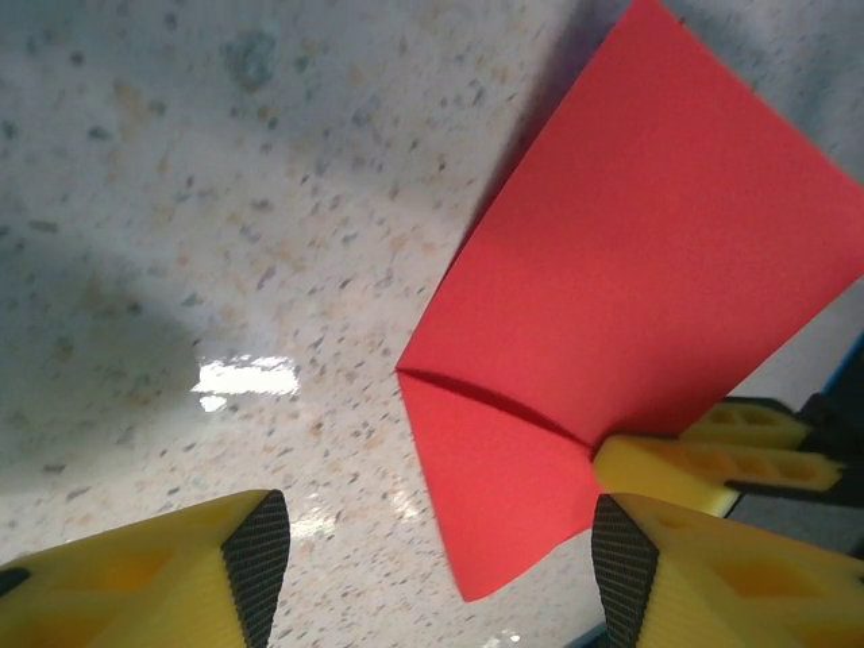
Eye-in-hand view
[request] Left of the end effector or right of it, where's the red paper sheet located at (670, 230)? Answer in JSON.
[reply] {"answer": "right"}
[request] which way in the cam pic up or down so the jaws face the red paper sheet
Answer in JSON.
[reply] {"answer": "up"}
